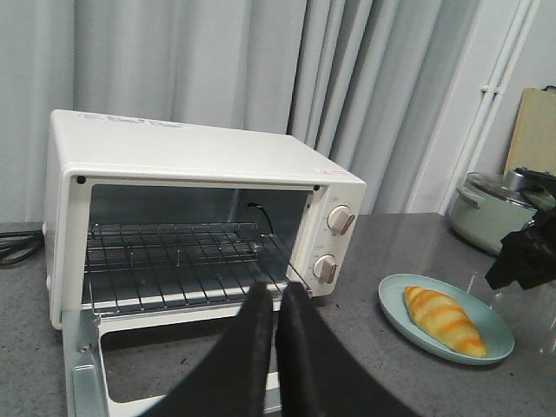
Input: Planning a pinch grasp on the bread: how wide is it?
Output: 5.8 cm
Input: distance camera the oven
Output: 65.5 cm
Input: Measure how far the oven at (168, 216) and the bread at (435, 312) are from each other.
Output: 41.6 cm
